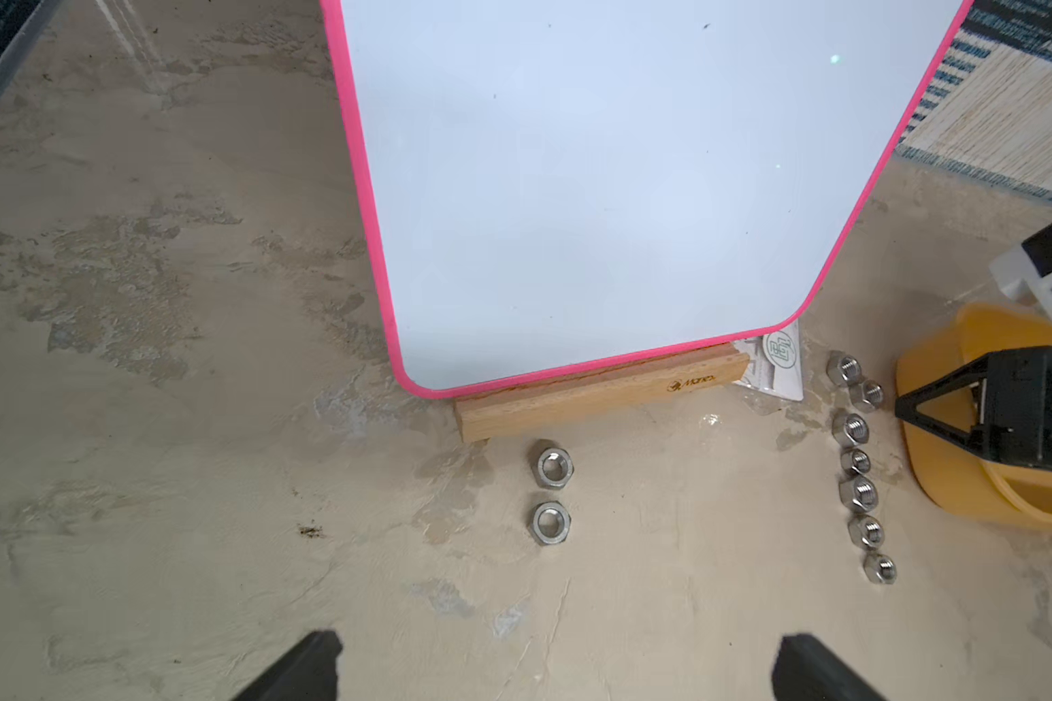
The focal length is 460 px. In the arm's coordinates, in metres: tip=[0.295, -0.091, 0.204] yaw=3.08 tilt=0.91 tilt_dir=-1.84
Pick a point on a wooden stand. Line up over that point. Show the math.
Wooden stand: pixel (505, 412)
Where the gripper would land: (483, 628)
Gap right in the picture ≈ -0.001 m
Gap up in the picture ≈ 0.099 m
Picture right, in the arm's axes = (cos(yaw), sin(yaw)) = (cos(3.08), sin(3.08)) = (-0.998, 0.062)
Picture up, in the arm's axes = (-sin(yaw), cos(yaw)) = (-0.062, -0.998)
Move = gap right * picture right + gap up * picture up = -0.001 * (-0.998, 0.062) + 0.099 * (-0.062, -0.998) = (-0.005, -0.099) m
Goal = tip + move = (0.295, -0.091) + (-0.005, -0.099) = (0.290, -0.190) m
Length of the move = sqrt((-0.005)^2 + (-0.099)^2) = 0.099 m
Lined up to begin with (within 0.02 m)? 0.099 >= 0.02, so no
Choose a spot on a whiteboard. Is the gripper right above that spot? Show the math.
Whiteboard: pixel (618, 162)
Where the gripper would land: (483, 628)
Gap right in the picture ≈ 0.030 m
Gap up in the picture ≈ 0.174 m
Picture right, in the arm's axes = (cos(yaw), sin(yaw)) = (cos(3.08), sin(3.08)) = (-0.998, 0.062)
Picture up, in the arm's axes = (-sin(yaw), cos(yaw)) = (-0.062, -0.998)
Move = gap right * picture right + gap up * picture up = 0.030 * (-0.998, 0.062) + 0.174 * (-0.062, -0.998) = (-0.041, -0.172) m
Goal = tip + move = (0.295, -0.091) + (-0.041, -0.172) = (0.254, -0.263) m
Length of the move = sqrt((-0.041)^2 + (-0.172)^2) = 0.177 m
Lined up (within 0.02 m)? 0.177 >= 0.02, so no
